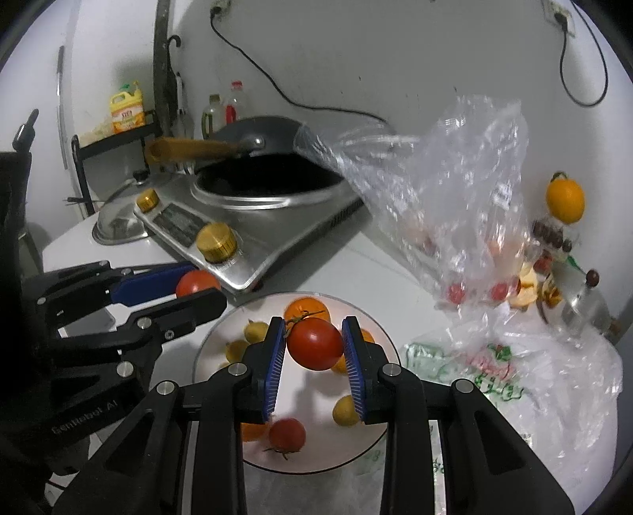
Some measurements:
The camera sees point (383, 89) at a depth of 45 centimeters.
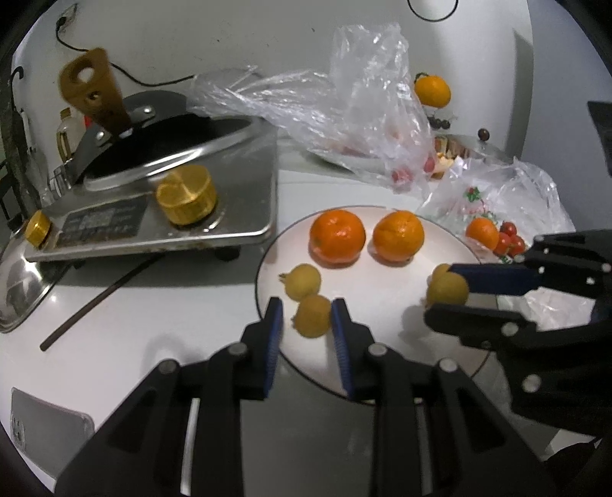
The camera sees point (134, 364) at a depth of 12 centimeters.
